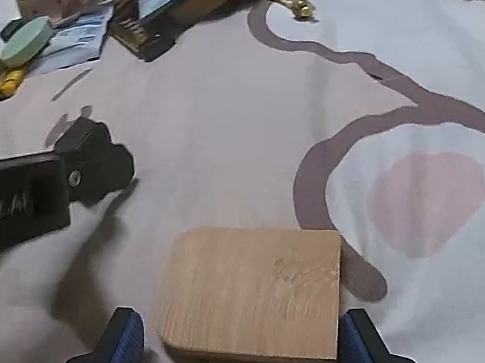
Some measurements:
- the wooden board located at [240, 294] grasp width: 51 mm
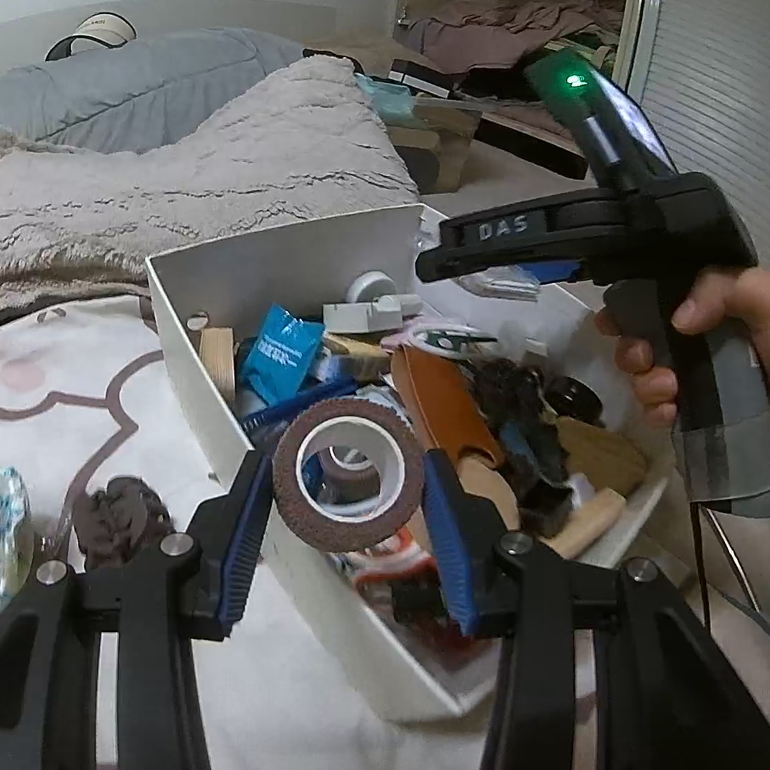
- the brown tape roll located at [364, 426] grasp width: 40 mm
